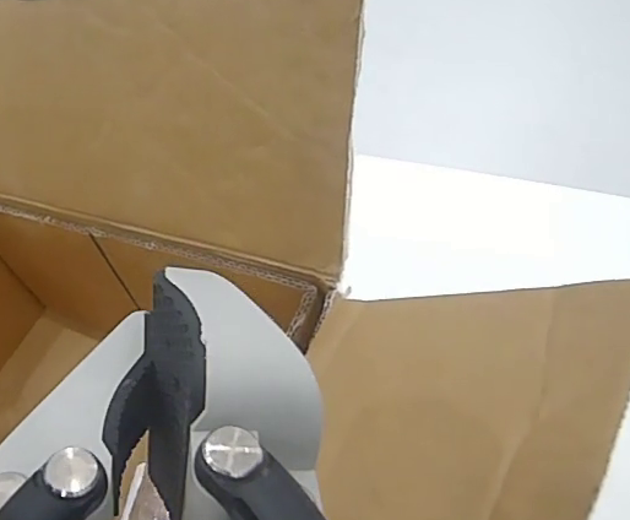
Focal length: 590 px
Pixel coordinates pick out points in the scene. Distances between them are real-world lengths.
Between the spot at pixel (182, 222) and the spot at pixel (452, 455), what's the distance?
17.4 cm
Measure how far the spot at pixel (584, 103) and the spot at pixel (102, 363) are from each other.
147.0 cm
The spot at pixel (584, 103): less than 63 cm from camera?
No
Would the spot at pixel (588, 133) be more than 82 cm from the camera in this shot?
Yes
